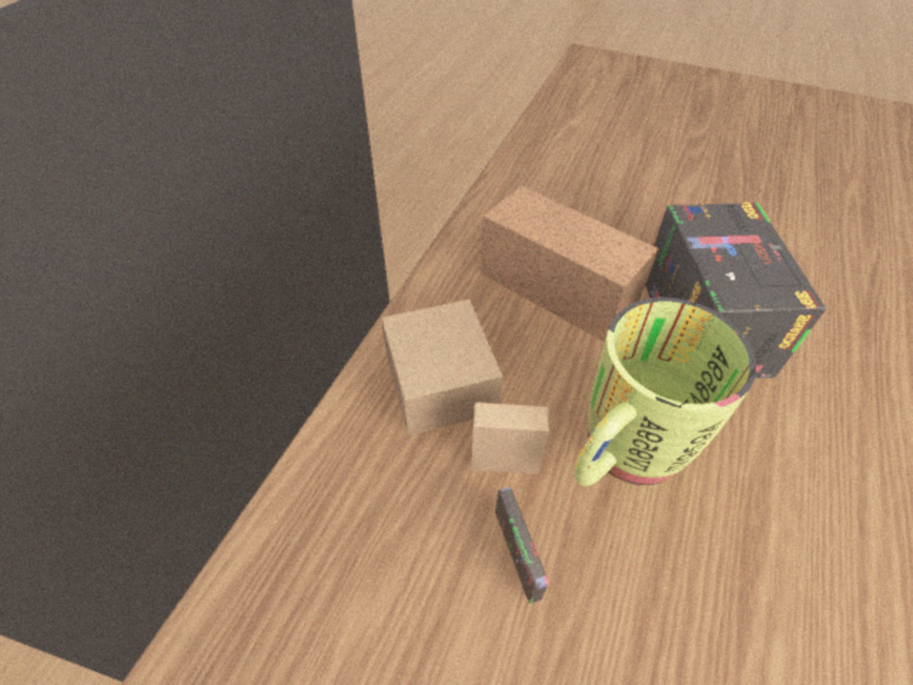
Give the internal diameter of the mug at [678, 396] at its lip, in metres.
0.07
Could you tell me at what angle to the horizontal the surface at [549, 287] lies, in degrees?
90
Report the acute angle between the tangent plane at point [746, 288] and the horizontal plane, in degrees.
0
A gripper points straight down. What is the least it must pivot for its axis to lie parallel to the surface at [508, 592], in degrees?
90
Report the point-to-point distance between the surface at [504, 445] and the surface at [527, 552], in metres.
0.06
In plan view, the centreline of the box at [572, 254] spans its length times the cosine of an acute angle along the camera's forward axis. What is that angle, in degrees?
51
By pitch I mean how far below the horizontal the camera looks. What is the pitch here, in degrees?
50
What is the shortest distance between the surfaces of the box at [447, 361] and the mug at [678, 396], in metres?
0.05
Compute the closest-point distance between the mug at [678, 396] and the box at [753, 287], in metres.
0.03
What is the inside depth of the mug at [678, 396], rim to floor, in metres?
0.09
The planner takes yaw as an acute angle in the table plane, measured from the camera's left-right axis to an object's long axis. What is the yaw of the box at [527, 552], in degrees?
73
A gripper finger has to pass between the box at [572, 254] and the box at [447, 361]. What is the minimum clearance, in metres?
0.06
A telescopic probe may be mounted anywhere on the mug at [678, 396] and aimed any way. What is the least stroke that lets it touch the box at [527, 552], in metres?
0.03
